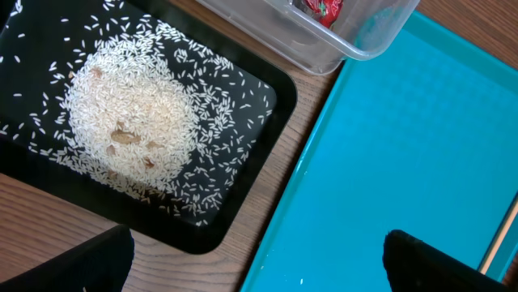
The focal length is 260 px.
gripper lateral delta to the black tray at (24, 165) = Left: 8.4 in.
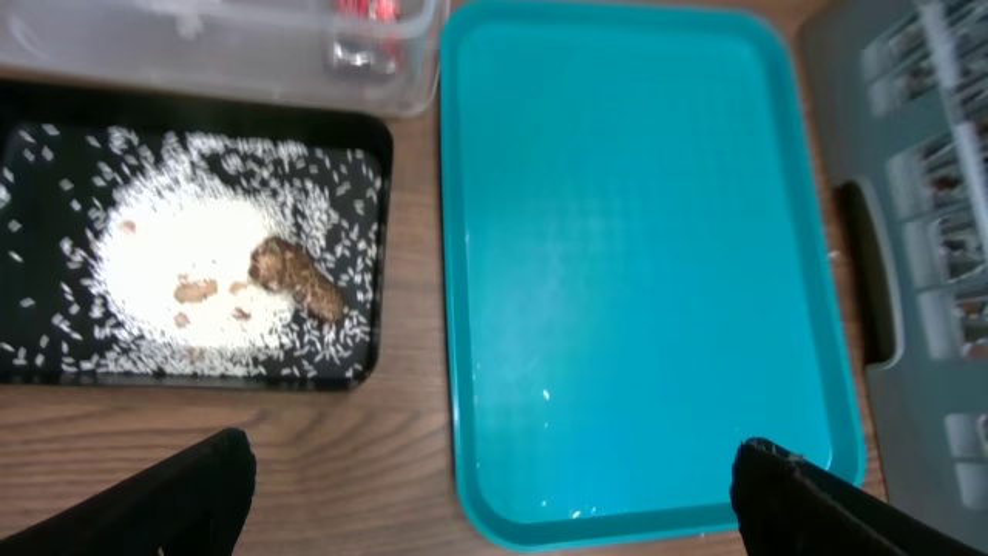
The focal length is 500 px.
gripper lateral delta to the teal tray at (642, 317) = Right: 4.3 in.
